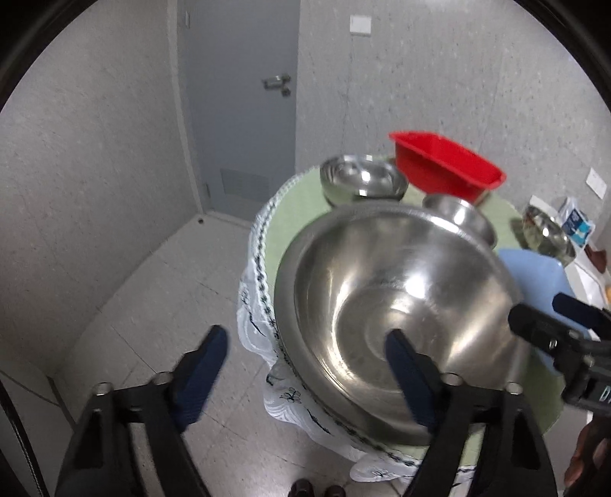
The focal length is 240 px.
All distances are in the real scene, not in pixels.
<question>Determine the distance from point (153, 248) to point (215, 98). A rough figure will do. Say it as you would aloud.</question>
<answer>Four feet.</answer>
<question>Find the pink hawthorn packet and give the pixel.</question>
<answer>No pink hawthorn packet in view.</answer>
